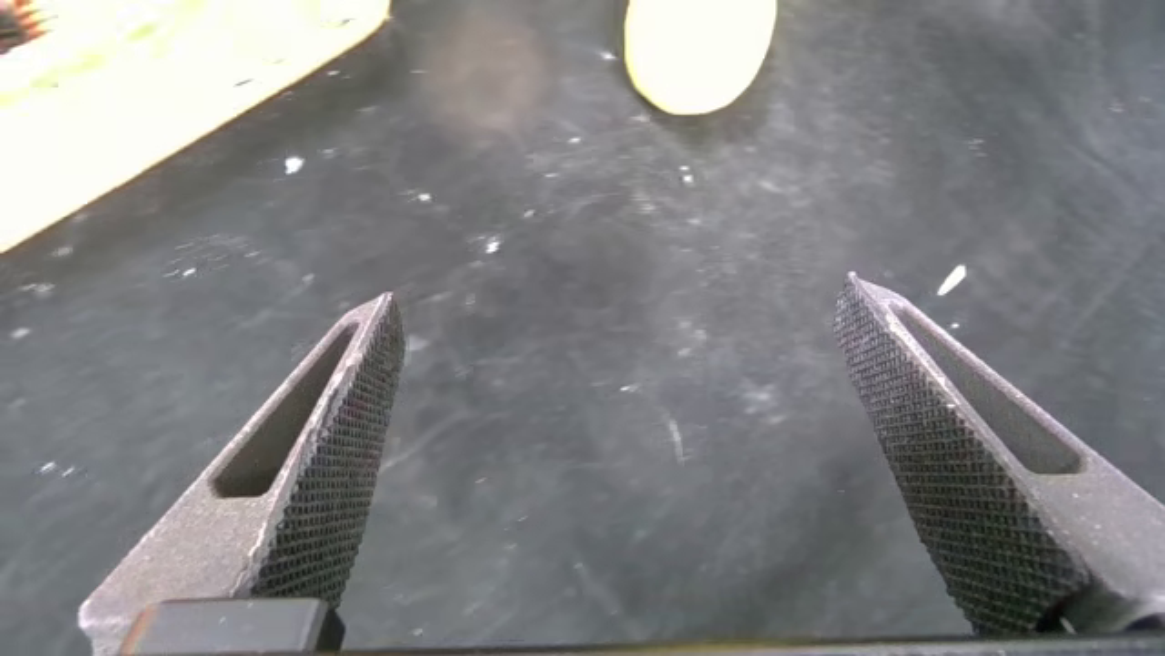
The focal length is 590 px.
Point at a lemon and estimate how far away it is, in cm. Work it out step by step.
Position in the image: (699, 51)
Edges: (623, 57), (765, 57)
Size in pixels = 765 - 623 = 142 px
True size ≈ 6.7 cm
Distance = focal length * true size / size in pixels = 590 * 6.7 / 142 = 27.8 cm
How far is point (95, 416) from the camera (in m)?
0.215
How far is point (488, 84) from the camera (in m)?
0.279
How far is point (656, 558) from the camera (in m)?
0.238
